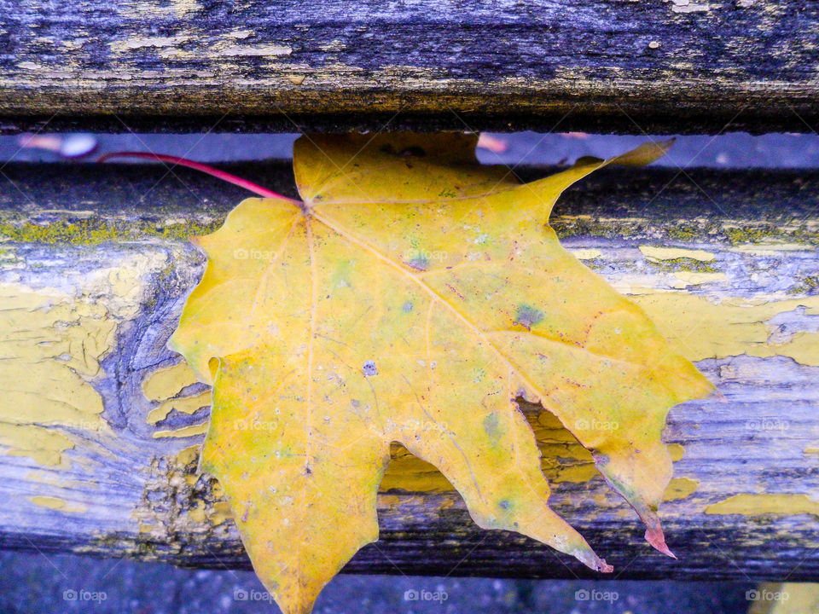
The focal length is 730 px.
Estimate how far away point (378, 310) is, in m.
0.12
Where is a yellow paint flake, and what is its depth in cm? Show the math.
Location: (147, 43)
Opposite edges: (109, 47), (189, 38)
Apparent size = sqrt((189 - 109)^2 + (47 - 38)^2) = 81 px
True size ≈ 1.3 cm
Distance = focal length * true size / apparent size = 730 * 1.3 / 81 = 11.7 cm
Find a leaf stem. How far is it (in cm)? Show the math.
Location: (201, 169)
Opposite edges: (106, 153), (300, 201)
Apparent size = sqrt((300 - 106)^2 + (201 - 153)^2) = 200 px
True size ≈ 3.8 cm
Distance = focal length * true size / apparent size = 730 * 3.8 / 200 = 13.9 cm
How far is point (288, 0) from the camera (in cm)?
11.4
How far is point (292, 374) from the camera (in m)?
0.12
